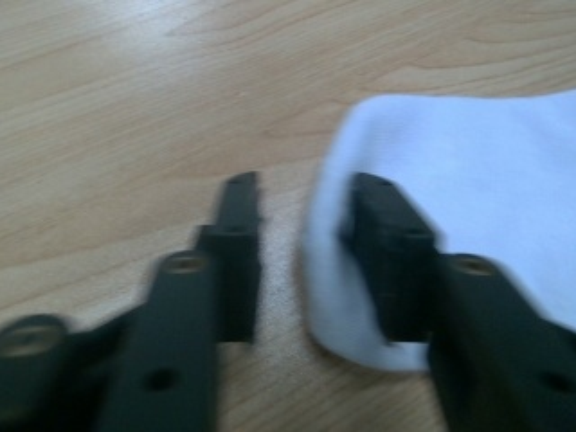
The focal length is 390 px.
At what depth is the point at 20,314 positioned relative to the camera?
0.097 m

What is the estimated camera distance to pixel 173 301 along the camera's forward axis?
6.5 cm

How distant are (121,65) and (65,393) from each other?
0.112 metres

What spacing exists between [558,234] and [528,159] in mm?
26

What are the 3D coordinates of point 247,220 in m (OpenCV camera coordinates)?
(-0.009, 0.001, 0.082)

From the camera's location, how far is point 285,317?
10.4 cm

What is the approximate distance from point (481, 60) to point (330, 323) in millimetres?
120

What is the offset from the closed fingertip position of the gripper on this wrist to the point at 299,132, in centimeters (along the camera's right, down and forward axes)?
(0.1, -2.3, 2.1)

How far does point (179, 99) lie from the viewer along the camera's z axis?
129 millimetres

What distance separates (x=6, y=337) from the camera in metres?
0.059

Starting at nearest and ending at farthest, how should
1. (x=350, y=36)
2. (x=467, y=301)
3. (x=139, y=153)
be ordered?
(x=467, y=301), (x=139, y=153), (x=350, y=36)

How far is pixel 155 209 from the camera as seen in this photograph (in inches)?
4.43

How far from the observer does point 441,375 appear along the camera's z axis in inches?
2.79

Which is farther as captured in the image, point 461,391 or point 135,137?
point 135,137

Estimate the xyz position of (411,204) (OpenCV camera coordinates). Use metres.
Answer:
(0.027, -0.003, 0.086)

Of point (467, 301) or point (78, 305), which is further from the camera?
point (78, 305)

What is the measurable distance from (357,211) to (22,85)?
0.116 metres

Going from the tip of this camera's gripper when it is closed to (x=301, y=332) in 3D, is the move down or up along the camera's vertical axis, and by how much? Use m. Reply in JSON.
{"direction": "down", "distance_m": 0.035}

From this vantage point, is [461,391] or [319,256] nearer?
[461,391]

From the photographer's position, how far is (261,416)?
0.093m

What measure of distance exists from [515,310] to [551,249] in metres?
0.052

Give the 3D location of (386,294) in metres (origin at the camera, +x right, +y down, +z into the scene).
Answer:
(0.019, 0.016, 0.078)

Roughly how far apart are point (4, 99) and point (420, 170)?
0.131 metres

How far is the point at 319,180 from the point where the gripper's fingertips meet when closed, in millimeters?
15

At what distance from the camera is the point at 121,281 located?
103mm

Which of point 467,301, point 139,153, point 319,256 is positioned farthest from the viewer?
point 139,153

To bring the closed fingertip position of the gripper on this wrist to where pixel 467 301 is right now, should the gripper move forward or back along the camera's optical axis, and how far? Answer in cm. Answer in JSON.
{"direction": "back", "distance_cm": 4.3}
